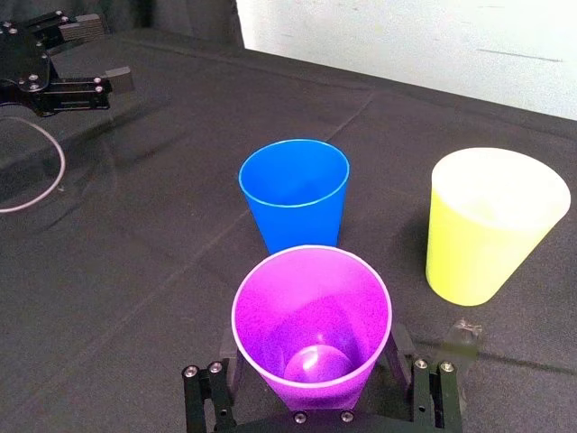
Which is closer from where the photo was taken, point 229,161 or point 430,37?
point 229,161

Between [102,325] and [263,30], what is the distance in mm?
847

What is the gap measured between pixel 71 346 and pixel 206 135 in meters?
0.251

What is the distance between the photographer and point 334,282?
17.2 centimetres

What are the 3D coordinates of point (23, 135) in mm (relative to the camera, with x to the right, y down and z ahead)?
(-337, -109, 442)

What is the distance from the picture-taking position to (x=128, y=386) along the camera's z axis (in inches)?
8.25

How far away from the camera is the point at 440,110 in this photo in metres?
0.385

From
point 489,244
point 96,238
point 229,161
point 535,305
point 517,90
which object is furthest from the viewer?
point 517,90

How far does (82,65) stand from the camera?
1.959 feet

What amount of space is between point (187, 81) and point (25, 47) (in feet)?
0.821

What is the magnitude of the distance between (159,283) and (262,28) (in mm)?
815

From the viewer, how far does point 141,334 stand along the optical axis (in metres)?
0.233

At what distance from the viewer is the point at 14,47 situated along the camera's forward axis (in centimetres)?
27.2

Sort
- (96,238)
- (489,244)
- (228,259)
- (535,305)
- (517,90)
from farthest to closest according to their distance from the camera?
(517,90)
(96,238)
(228,259)
(535,305)
(489,244)

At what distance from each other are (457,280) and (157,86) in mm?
479

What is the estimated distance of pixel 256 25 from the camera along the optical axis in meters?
0.887

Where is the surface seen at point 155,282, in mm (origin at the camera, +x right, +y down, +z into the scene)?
(-101, 45, 262)

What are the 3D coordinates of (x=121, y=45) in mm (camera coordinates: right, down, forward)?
(-316, -327, 651)

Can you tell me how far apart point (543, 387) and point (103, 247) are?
0.315 m

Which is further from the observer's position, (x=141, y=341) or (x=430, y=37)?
(x=430, y=37)

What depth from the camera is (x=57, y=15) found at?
304 mm

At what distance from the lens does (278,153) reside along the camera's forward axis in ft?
0.767

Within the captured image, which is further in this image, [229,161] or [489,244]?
[229,161]
